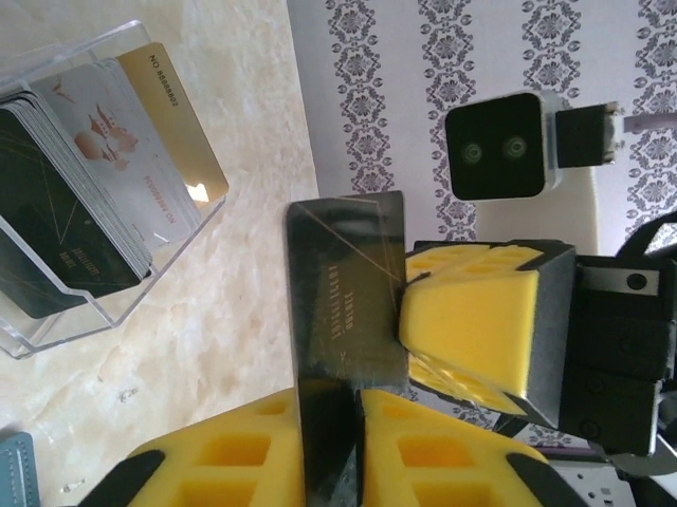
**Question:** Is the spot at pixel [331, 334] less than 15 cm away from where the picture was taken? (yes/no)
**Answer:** Yes.

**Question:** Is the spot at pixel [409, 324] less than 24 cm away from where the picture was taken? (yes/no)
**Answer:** Yes.

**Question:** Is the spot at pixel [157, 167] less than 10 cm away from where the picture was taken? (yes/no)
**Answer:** No.

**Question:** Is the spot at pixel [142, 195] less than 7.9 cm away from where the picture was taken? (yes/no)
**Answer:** No.

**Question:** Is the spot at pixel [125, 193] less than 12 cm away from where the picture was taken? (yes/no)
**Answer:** No.

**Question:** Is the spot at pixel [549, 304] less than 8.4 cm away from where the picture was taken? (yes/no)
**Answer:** No.

